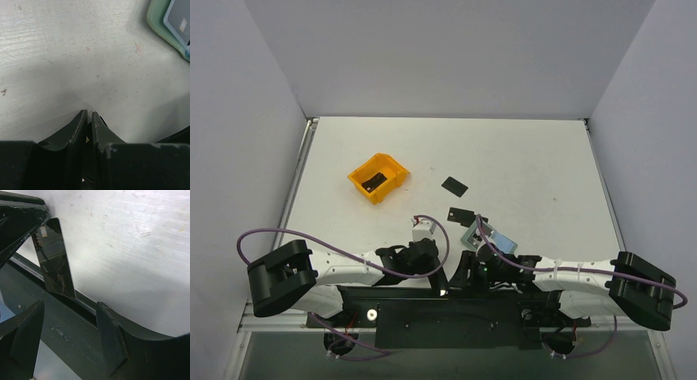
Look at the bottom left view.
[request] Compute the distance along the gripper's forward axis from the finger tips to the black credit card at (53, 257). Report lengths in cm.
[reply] 4.9cm
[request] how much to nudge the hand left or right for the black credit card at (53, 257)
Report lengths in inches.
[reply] Left: 0.7in
